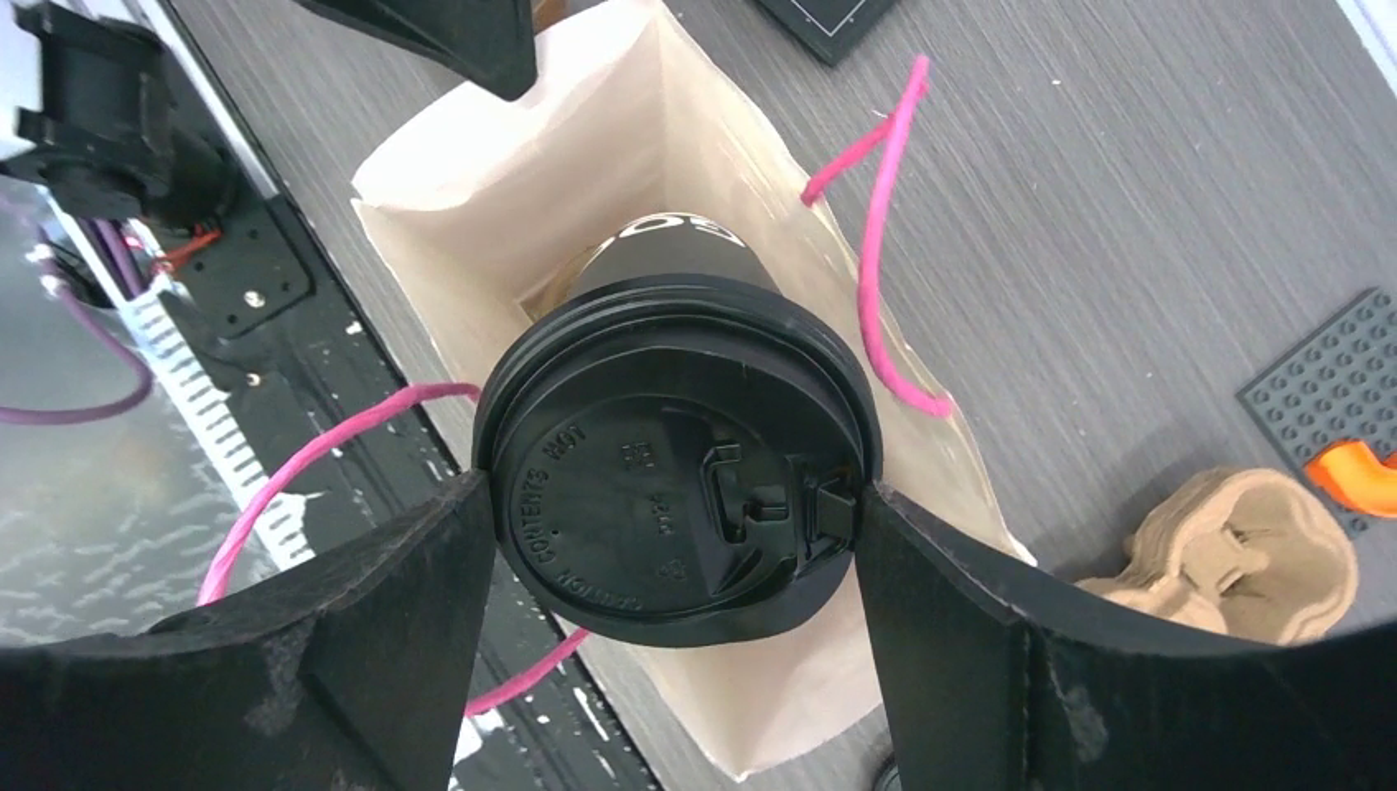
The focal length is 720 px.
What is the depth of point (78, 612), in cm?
45.4
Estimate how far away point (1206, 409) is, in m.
0.499
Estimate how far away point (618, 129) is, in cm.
25.5
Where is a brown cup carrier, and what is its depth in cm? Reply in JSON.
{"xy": [1244, 564], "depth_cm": 46.1}
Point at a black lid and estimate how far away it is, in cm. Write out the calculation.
Position in the image: (681, 454)
Endpoints: (491, 479), (878, 440)
Size in the image = sqrt((878 - 491)**2 + (479 - 440)**2) = 389 px
Actual size ~ 7.8 cm
Distance = focal length * actual size / size in the image = 720 * 7.8 / 389 = 14.4 cm
